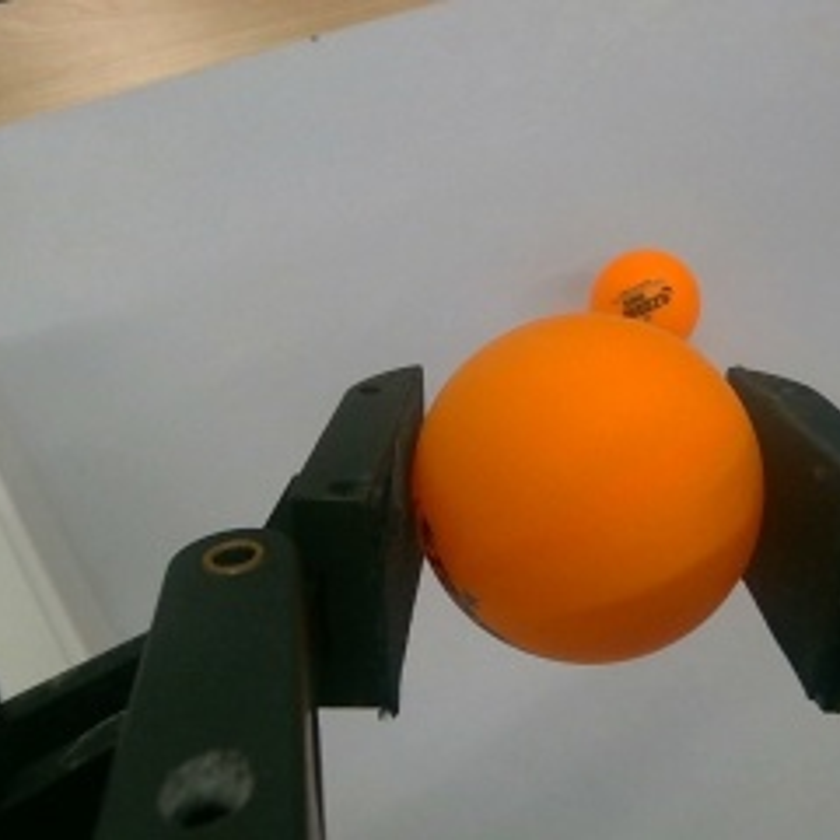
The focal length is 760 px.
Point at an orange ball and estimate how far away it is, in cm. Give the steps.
Location: (642, 288)
Opposite edges: (604, 273), (697, 302)
Span in pixels = √((697 - 604)² + (302 - 273)²) = 97 px
Physical span ≈ 3.4 cm
Depth = focal length · physical span / span in pixels = 760 · 3.4 / 97 = 26.6 cm
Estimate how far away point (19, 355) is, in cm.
25.0
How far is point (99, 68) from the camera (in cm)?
34.7
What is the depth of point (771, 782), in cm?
22.5
